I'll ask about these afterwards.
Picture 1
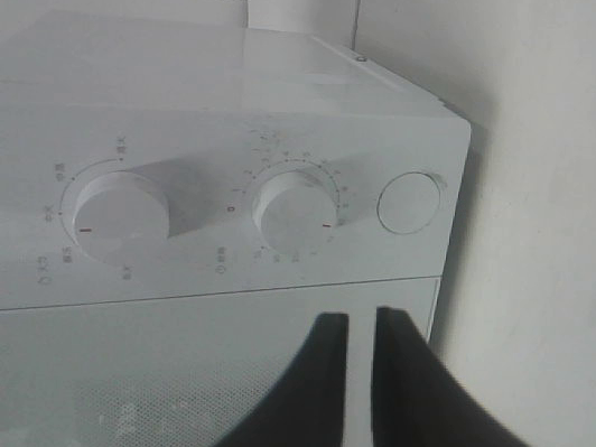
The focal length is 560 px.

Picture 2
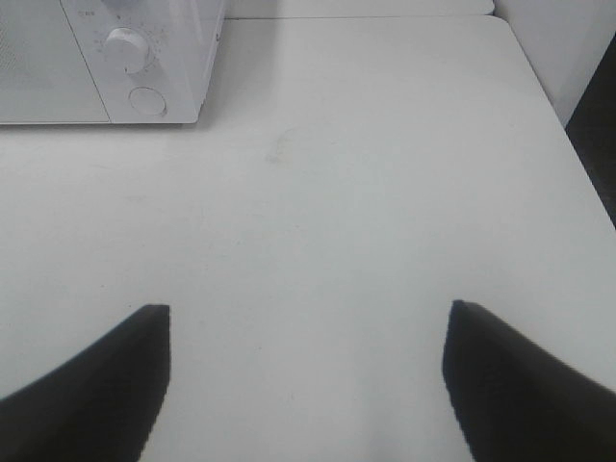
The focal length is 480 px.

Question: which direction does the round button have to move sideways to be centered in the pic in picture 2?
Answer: right

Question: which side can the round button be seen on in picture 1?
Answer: right

